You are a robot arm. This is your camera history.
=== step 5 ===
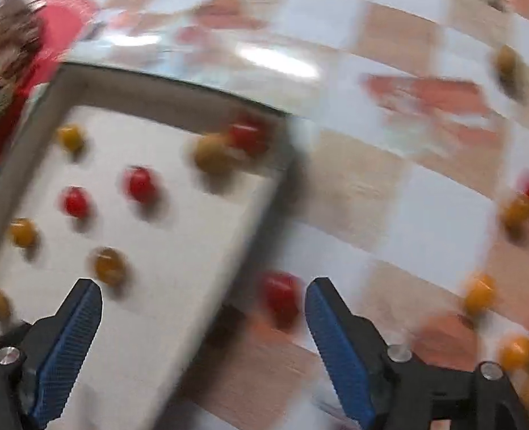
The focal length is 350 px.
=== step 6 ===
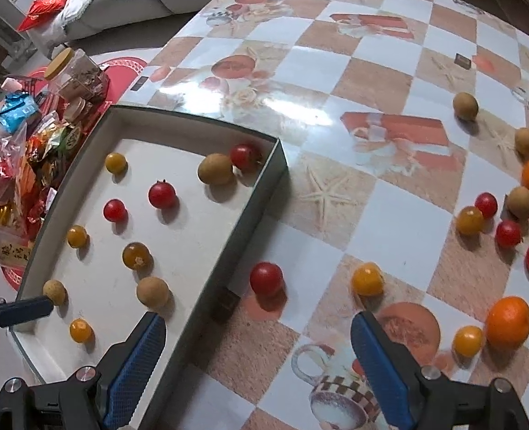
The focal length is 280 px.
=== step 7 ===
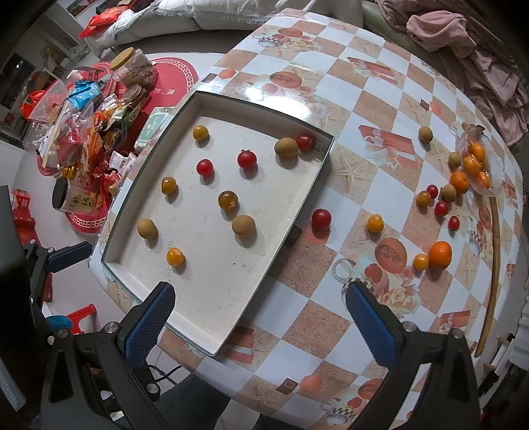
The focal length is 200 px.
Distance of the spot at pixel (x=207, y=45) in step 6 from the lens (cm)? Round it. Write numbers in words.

Thirty-one centimetres.

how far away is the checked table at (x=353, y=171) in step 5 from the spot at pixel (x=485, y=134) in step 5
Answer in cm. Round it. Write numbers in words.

Ten centimetres.

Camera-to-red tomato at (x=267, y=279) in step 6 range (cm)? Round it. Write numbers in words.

Eighteen centimetres.

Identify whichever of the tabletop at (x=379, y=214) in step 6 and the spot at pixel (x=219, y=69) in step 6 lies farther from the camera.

The spot at pixel (x=219, y=69) in step 6.

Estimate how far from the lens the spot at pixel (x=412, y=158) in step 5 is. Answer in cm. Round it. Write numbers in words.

Twenty-one centimetres.

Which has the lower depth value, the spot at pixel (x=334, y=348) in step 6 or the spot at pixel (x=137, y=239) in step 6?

The spot at pixel (x=334, y=348) in step 6.

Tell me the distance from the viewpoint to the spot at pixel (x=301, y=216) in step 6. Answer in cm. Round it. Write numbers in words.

Twenty-one centimetres.

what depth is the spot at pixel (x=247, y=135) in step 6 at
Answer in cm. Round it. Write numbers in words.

Twenty-one centimetres.

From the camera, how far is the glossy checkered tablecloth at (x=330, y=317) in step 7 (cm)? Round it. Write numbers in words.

Twenty-two centimetres.

